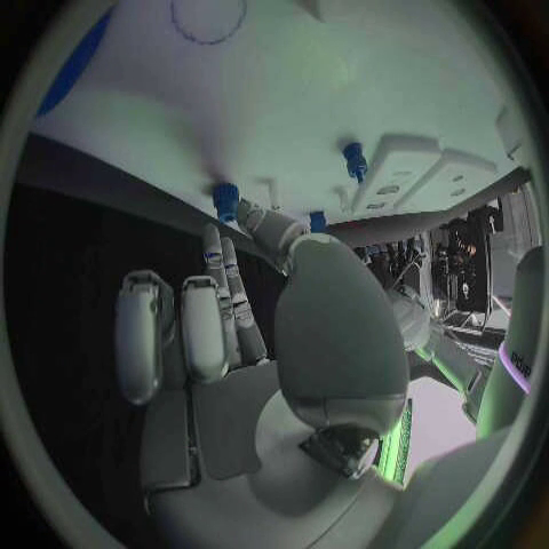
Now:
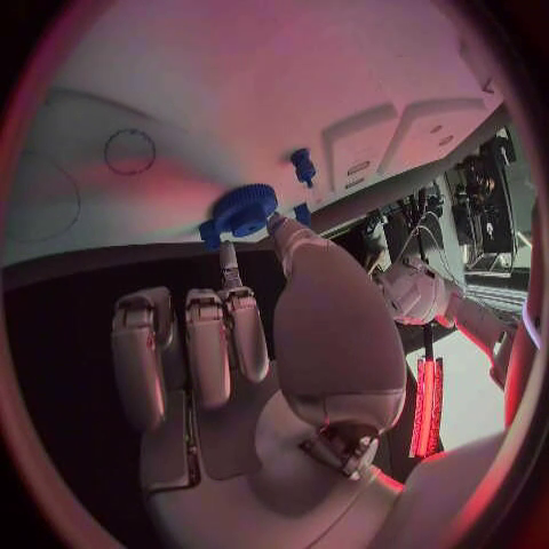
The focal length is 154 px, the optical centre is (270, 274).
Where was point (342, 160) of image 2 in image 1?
[382, 175]
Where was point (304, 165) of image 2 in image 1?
[359, 159]
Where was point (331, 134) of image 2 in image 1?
[388, 142]
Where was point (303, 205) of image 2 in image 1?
[320, 213]
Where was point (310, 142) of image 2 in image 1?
[368, 141]
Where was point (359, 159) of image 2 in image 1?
[394, 181]
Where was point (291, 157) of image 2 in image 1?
[345, 147]
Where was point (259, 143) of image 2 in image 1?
[331, 112]
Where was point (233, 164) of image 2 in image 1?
[297, 120]
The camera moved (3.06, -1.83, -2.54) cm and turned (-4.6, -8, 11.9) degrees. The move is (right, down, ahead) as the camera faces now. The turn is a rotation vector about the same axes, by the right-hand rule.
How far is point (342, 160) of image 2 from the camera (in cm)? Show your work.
In image 1: (382, 175)
Lens distortion: too large to triangulate
Estimated depth ≈ 10.4 cm
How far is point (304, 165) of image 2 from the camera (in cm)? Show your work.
In image 1: (359, 159)
Lens distortion: too large to triangulate
Estimated depth ≈ 9.3 cm
